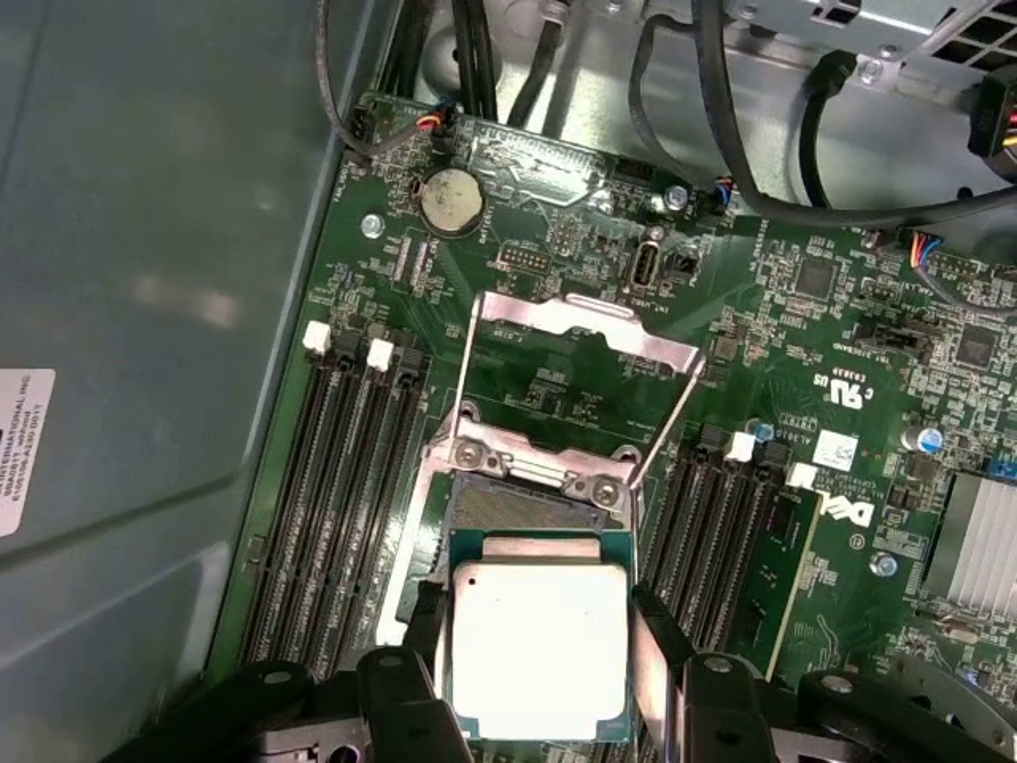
would the coin battery be more than 3 cm across
Answer:
No
Let me know the depth of the cpu. Measure in cm.
Answer:
Roughly 14.7 cm from the viewpoint.
In this picture, how far from the camera is the socket? Measure in cm.
Answer:
20.9 cm, roughly.
